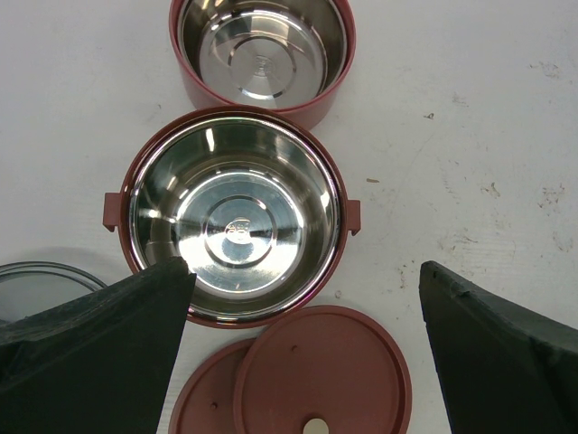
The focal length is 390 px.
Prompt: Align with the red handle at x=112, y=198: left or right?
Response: left

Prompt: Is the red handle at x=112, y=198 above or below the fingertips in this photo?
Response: above

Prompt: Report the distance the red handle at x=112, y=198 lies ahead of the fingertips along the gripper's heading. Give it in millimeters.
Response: 77 millimeters

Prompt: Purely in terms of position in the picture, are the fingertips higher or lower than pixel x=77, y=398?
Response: higher

